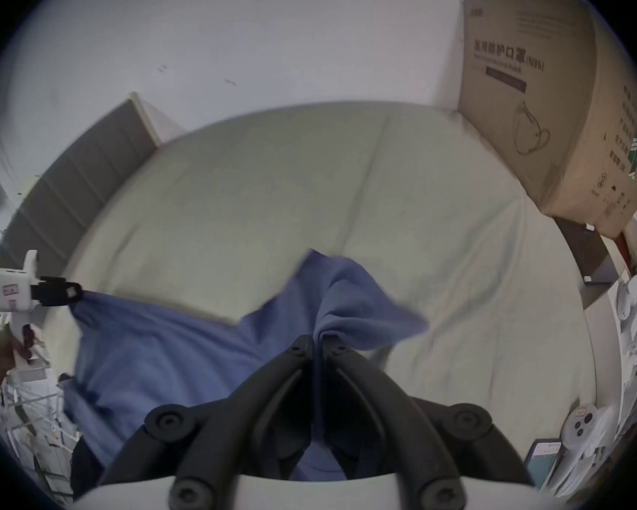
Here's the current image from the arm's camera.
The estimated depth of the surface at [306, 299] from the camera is 22 cm.
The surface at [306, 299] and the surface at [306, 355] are 13 cm apart.
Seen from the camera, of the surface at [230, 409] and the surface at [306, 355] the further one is the surface at [306, 355].
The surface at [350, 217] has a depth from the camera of 29 cm.
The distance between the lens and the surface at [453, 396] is 15 cm.
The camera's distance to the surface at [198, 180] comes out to 42 cm.
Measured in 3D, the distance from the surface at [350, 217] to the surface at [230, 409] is 27 cm.
